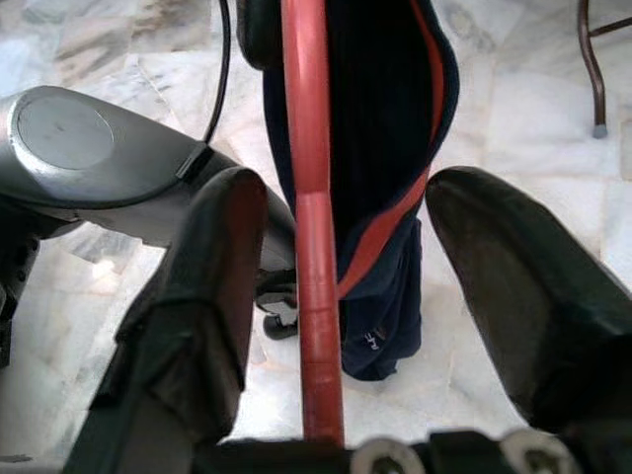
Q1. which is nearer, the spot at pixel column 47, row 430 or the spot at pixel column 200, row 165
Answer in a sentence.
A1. Looking at the spot at pixel column 47, row 430 and the spot at pixel column 200, row 165, the camera sits closer to the spot at pixel column 200, row 165.

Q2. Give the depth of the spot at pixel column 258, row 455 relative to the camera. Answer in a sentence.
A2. The camera depth at the spot at pixel column 258, row 455 is 68 millimetres.

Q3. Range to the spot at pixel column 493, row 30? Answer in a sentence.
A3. The distance between the lens and the spot at pixel column 493, row 30 is 1169 millimetres.

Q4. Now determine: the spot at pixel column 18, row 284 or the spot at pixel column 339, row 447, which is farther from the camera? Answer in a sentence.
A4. Between the spot at pixel column 18, row 284 and the spot at pixel column 339, row 447, the more distant from the lens is the spot at pixel column 18, row 284.

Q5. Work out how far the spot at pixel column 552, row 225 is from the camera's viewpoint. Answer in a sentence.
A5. From where the picture was taken, the spot at pixel column 552, row 225 is about 68 millimetres away.

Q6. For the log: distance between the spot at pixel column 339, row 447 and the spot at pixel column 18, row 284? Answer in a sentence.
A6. Measured point to point, the spot at pixel column 339, row 447 and the spot at pixel column 18, row 284 are 249 millimetres apart.

